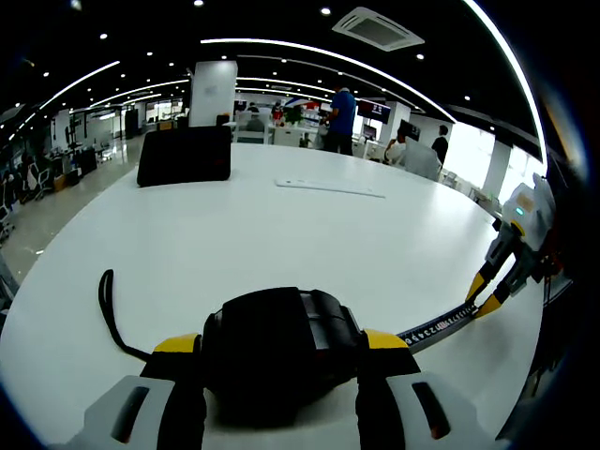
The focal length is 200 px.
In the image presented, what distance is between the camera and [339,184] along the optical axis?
503 mm

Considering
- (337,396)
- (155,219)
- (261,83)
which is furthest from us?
(261,83)

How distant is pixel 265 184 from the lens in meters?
0.43

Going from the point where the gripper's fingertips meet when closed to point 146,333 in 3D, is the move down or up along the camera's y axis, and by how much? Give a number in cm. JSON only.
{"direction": "down", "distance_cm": 2.1}

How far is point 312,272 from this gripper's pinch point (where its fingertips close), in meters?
0.11

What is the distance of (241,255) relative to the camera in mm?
226

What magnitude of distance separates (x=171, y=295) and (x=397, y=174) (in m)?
1.03

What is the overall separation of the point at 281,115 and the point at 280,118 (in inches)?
8.23

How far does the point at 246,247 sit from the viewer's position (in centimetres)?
23.9

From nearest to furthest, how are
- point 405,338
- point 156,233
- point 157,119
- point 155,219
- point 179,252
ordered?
point 405,338 → point 179,252 → point 156,233 → point 155,219 → point 157,119

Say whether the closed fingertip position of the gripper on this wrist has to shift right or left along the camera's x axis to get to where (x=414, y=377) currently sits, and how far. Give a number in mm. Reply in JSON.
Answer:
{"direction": "right", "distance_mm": 44}

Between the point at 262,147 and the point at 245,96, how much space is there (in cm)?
614.8

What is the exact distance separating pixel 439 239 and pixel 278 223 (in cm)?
34.5

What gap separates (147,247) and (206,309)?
0.13 meters

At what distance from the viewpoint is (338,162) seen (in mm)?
762

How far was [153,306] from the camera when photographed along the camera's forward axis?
5.79 inches

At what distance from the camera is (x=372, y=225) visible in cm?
33.7

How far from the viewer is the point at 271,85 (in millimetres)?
5091

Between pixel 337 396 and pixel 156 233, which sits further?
pixel 156 233

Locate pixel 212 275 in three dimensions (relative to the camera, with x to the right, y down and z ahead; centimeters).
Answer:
(-8.0, 3.7, 19.4)

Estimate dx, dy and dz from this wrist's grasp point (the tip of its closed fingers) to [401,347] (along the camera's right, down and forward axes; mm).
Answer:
(51, -5, -40)

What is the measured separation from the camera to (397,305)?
190mm

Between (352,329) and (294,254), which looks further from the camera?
(294,254)

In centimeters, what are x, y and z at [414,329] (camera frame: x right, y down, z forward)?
(12.9, 9.3, 16.0)

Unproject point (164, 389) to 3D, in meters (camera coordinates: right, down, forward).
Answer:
(-0.046, 0.056, 0.047)

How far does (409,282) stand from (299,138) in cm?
323.3

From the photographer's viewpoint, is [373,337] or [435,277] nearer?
[373,337]
